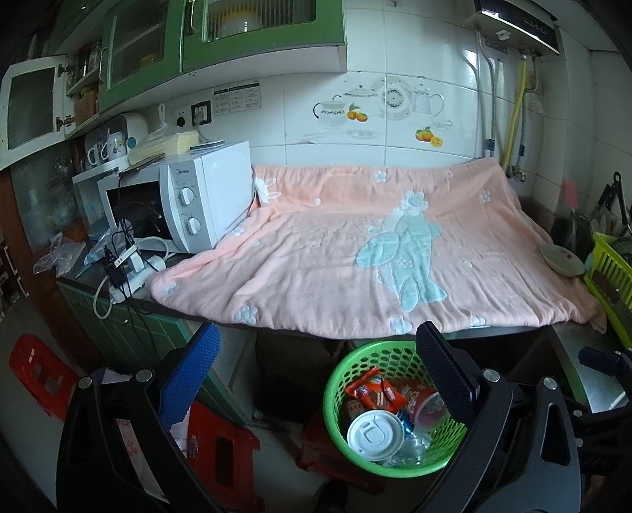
Give me the depth of the green perforated basket near 395,351.
43.1 cm

the depth at the white microwave near 197,193?
47.1 cm

Determine the distance from the white pull-tab lid near 373,434 to the green perforated basket near 395,351.
16.9 cm

Which is further off, the red paper cup near 427,406 or the pink blanket near 355,245?
The pink blanket

At what distance from the camera does the orange snack wrapper near 375,390 appear?
38.4 cm

